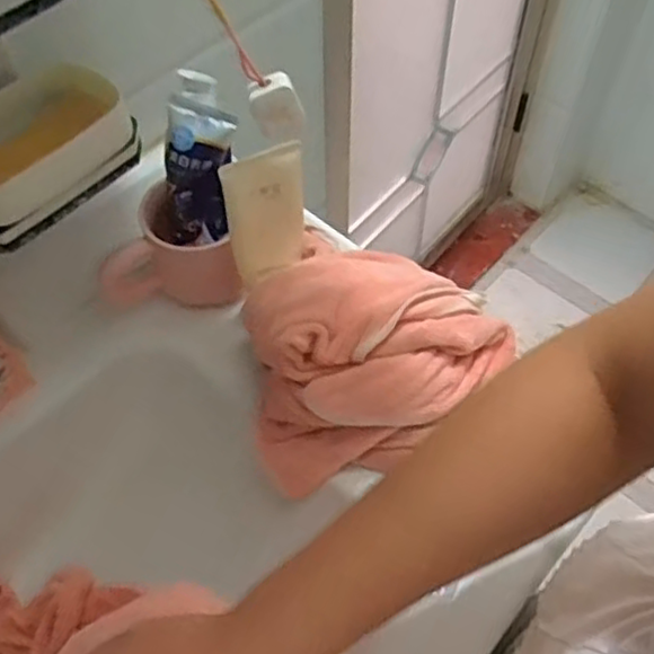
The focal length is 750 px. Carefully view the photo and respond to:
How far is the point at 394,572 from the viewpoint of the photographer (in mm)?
335

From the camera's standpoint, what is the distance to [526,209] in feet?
5.196

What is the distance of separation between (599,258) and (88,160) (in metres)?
1.238

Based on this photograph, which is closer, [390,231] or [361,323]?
[361,323]

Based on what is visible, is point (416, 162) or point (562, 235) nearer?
point (416, 162)

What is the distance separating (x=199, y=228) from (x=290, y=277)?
10.4cm

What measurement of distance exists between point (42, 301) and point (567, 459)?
42.1 centimetres

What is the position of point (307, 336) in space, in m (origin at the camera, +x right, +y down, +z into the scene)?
(-0.013, 0.006, 0.489)

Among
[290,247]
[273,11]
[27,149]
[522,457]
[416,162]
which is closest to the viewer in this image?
[522,457]

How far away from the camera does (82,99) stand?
1.615 ft

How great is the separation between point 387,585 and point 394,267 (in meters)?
0.257

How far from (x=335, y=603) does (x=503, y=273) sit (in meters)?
1.234

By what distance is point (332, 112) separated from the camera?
2.906ft

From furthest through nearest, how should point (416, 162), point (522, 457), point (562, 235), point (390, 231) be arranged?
point (562, 235) > point (390, 231) > point (416, 162) > point (522, 457)

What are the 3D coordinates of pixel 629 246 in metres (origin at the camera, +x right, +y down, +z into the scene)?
(0.612, -0.163, 1.512)

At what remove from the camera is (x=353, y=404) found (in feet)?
1.640

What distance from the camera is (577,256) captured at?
1504 mm

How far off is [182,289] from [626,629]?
38.8 cm

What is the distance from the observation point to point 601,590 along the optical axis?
42.2 centimetres

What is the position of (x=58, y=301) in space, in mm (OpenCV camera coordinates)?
(-208, -20, 586)

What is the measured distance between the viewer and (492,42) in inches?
49.19

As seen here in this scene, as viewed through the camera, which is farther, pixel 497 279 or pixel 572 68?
pixel 497 279

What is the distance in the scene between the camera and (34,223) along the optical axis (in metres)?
0.474
